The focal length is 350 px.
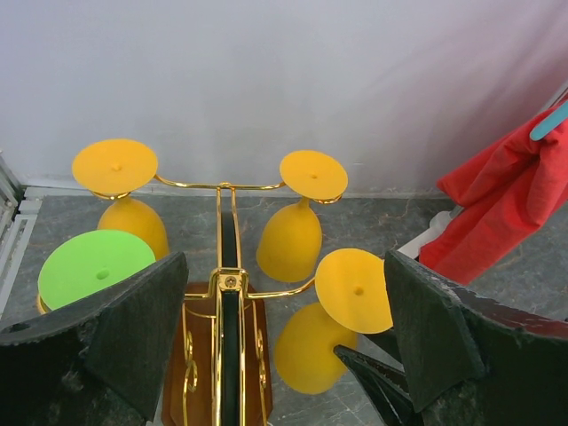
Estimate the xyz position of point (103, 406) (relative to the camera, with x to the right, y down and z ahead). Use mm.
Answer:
(-44, 46, 80)

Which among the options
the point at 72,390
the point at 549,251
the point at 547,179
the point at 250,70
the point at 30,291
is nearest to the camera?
the point at 72,390

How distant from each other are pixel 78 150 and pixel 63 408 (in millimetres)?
582

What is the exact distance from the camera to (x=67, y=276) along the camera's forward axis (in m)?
0.240

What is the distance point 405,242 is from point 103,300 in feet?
2.037

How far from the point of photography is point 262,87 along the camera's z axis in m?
0.482

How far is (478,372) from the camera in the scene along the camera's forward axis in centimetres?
7.4

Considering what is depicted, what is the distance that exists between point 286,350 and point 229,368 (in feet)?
0.539

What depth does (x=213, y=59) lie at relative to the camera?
1.458ft

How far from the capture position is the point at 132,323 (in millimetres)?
95

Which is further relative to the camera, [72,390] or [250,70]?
[250,70]

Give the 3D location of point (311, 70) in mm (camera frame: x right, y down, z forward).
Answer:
(29, -192, 467)

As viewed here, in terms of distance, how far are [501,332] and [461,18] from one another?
481 millimetres

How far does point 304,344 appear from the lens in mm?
338

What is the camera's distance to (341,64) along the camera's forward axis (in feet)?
1.522

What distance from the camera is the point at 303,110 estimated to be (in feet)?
1.704

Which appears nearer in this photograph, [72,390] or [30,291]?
[72,390]

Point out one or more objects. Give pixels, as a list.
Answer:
- wine glass rack [230, 293]
